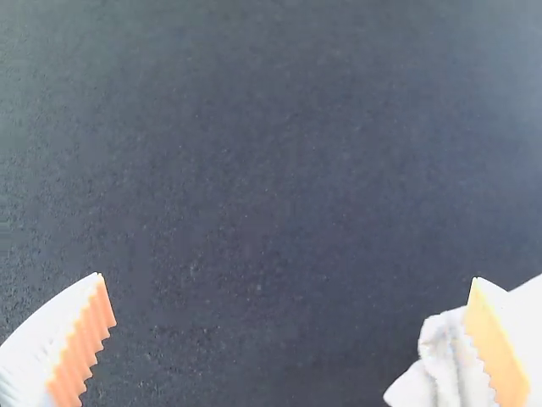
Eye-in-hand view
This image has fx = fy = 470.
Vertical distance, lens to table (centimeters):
23.8
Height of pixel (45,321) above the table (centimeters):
12.9
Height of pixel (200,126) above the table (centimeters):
0.0
